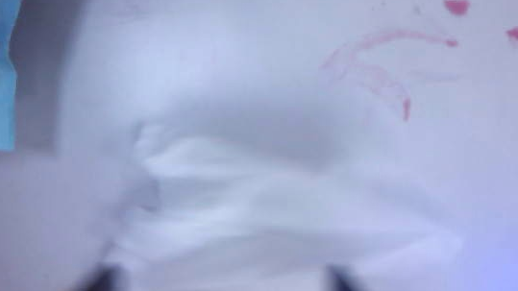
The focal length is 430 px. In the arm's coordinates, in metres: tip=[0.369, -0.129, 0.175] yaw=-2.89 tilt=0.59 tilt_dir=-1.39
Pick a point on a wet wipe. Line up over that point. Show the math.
Wet wipe: at (266, 225)
Where the gripper would land: (233, 185)
Offset right in the image ≈ 0.019 m
Offset up in the image ≈ -0.022 m
Image right, in the arm's axes = (cos(yaw), sin(yaw)) = (cos(-2.89), sin(-2.89)) = (-0.969, -0.249)
Image up, in the arm's axes = (-sin(yaw), cos(yaw)) = (0.249, -0.969)
Move = offset right * image right + offset up * image up = 0.019 * (-0.969, -0.249) + (-0.022) * (0.249, -0.969) = (-0.024, 0.017) m
Target = tip + move = (0.369, -0.129) + (-0.024, 0.017) = (0.345, -0.112) m
Distance to move = sqrt((-0.024)^2 + 0.017^2) = 0.029 m
Already lined up (within 0.02 m)? 0.029 >= 0.02, so no
